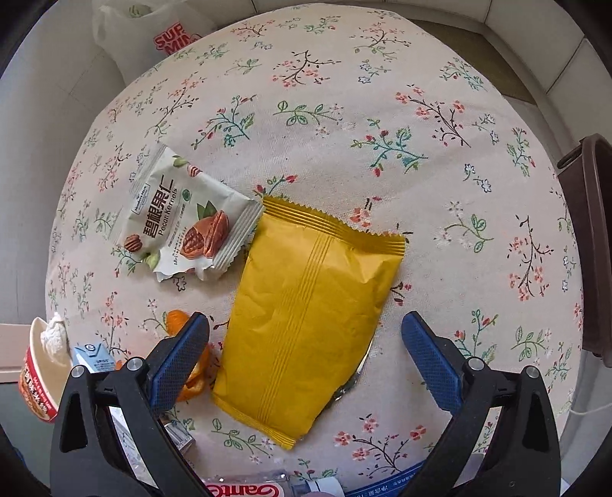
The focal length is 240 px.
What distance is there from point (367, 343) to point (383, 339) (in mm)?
10

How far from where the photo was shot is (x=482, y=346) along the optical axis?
9.7cm

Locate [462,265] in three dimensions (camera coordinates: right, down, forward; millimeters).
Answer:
(84, 9, 107)

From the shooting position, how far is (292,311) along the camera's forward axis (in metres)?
0.103

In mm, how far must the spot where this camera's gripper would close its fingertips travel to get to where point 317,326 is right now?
29

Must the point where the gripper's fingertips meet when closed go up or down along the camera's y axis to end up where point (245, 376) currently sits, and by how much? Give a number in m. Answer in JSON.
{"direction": "down", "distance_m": 0.026}

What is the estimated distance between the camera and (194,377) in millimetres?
107

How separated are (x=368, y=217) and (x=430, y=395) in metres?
0.105

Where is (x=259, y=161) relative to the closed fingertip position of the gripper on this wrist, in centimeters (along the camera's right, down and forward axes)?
(-2.9, -9.0, 0.4)

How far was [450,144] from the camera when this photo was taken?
11.7 cm

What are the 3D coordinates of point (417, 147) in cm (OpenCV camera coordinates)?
(6.6, -6.1, 11.9)

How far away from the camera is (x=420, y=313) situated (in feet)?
0.352

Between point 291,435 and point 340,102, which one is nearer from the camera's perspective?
point 291,435

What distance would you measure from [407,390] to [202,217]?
14.6 centimetres

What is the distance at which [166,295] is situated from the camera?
0.131m

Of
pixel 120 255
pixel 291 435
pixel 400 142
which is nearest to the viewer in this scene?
pixel 291 435

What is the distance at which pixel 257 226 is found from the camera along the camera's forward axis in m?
0.118

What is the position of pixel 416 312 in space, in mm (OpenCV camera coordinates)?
(54, 30, 103)

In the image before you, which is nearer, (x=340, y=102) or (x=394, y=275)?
(x=394, y=275)

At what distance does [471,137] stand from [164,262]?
8.48 inches

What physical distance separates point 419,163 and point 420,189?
1.6 centimetres

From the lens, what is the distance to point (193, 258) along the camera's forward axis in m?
0.123

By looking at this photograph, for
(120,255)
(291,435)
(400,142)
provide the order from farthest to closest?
(120,255), (400,142), (291,435)

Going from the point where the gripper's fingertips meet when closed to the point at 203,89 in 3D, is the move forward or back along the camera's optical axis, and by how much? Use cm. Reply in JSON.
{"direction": "forward", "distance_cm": 2.8}

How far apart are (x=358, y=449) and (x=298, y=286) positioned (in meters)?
0.106

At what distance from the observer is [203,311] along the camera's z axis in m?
0.125
